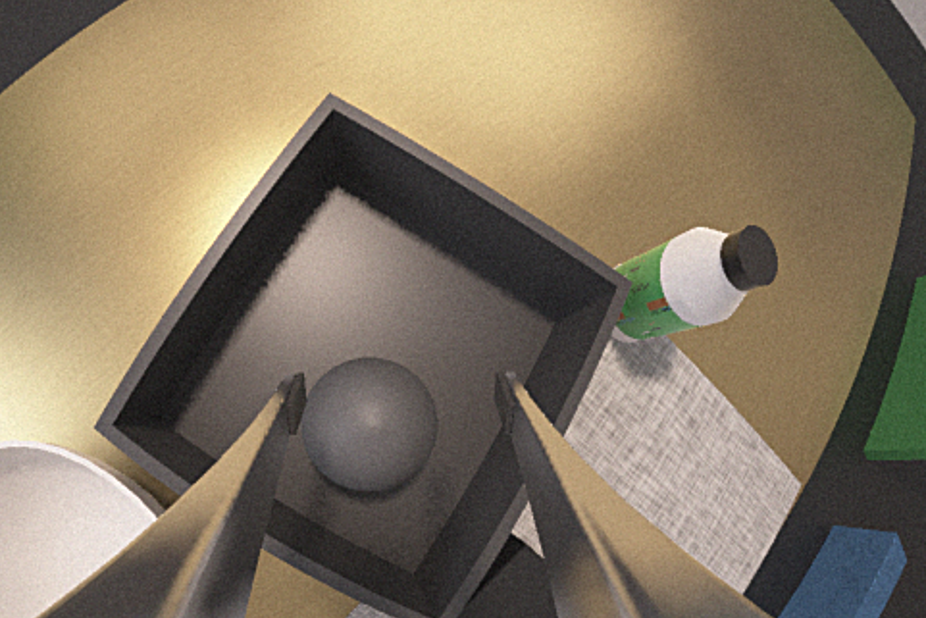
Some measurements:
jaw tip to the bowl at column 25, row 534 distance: 271 millimetres
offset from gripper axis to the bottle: right 145 millimetres and up 2 millimetres
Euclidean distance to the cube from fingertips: 162 millimetres
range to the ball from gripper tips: 78 millimetres
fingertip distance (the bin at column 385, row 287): 155 millimetres
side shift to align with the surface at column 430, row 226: right 19 millimetres
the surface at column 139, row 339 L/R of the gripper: left
